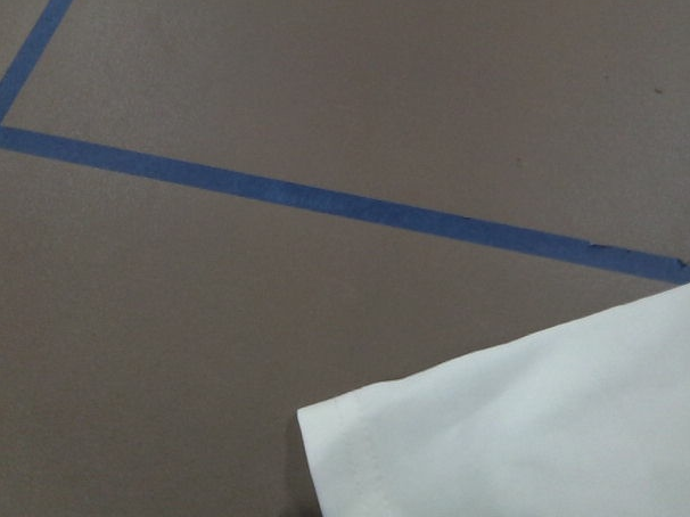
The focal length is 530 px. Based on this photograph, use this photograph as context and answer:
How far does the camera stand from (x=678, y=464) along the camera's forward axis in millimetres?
157

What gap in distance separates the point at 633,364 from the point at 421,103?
12.3 centimetres

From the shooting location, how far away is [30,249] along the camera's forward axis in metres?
0.187

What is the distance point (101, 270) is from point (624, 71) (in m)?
0.220

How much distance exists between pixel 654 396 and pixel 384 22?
18.0cm

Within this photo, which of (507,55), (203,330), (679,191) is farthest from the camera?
(507,55)

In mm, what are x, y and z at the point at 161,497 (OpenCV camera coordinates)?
(-54, 70, 155)

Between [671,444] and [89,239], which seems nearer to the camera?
[671,444]

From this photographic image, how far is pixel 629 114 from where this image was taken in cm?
21.2

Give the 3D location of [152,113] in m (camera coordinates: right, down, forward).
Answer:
(-0.077, -0.058, 0.211)

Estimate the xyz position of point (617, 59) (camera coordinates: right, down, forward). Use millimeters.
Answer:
(115, -84, 224)

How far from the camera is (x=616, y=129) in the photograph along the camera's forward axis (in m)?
0.209

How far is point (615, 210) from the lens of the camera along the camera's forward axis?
194 mm

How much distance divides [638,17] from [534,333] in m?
0.159

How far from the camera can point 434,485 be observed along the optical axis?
6.09 inches

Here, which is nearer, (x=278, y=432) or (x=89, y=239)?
(x=278, y=432)

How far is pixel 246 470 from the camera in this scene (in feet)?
0.517

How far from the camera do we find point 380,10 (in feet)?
0.770

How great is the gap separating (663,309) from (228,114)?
0.174m

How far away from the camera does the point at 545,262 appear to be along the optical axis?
0.185 metres

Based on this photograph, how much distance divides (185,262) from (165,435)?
58 mm

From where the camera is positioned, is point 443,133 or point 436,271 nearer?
point 436,271

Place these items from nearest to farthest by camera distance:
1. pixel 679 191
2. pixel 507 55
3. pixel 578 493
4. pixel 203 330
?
pixel 578 493 → pixel 203 330 → pixel 679 191 → pixel 507 55
